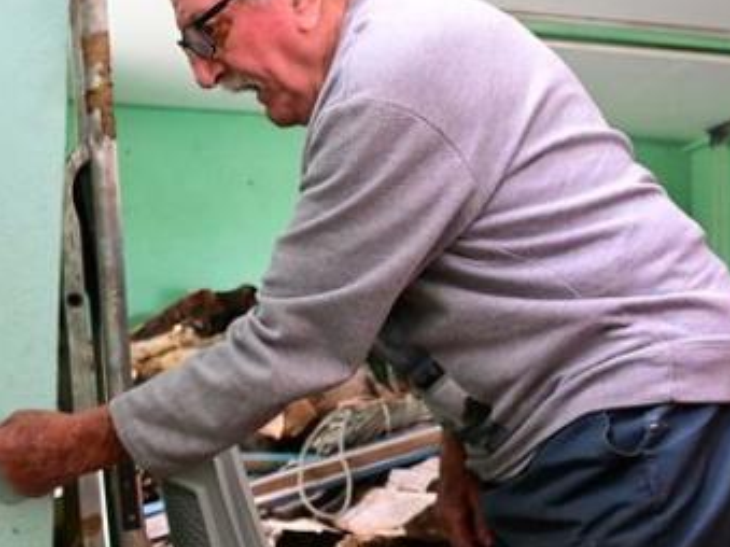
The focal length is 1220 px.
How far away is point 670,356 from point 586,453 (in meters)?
0.12

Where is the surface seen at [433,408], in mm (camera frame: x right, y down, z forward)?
(77, 151, 1364)

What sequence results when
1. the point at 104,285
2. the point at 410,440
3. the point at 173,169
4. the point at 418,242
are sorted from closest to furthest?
the point at 418,242, the point at 104,285, the point at 410,440, the point at 173,169

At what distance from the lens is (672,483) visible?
1144 millimetres

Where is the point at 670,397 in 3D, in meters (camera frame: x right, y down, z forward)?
(0.29, 0.12, 1.16)

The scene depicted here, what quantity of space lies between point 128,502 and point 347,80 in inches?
28.3

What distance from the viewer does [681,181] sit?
505 centimetres

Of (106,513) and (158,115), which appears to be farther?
(158,115)

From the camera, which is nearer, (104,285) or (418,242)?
(418,242)

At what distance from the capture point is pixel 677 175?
506 cm

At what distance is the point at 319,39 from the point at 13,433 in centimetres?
54

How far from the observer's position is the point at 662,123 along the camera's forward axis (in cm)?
480

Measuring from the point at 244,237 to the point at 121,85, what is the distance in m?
0.74

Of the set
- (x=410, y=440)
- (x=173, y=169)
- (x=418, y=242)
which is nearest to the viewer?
(x=418, y=242)

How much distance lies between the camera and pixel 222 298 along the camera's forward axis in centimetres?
371

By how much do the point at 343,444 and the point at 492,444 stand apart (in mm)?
1510

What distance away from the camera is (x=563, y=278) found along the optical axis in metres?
1.19

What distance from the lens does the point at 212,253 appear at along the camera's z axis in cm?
457

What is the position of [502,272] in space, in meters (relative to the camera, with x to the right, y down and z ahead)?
(0.13, 0.00, 1.20)

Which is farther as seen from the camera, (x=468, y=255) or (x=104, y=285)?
(x=104, y=285)

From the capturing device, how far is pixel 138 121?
4580 mm

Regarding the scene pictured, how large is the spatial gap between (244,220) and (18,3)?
327 centimetres

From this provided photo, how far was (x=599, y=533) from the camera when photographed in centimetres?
115
